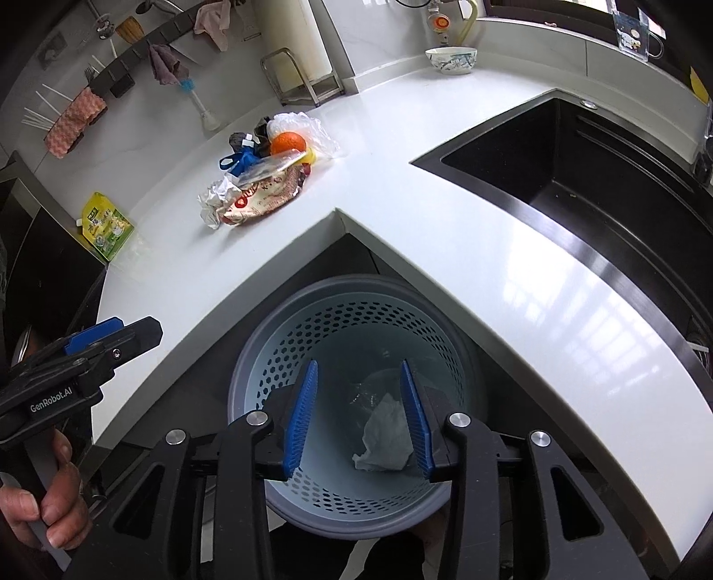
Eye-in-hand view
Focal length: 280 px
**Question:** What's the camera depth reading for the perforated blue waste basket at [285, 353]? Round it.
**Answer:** 34 centimeters.

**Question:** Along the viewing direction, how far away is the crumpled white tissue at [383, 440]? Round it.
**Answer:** 39 centimeters.

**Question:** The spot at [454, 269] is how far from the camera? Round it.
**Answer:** 19 centimeters.

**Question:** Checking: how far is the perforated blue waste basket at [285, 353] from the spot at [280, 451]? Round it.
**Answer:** 28 centimeters.

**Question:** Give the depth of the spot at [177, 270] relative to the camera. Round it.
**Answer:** 32 centimeters.

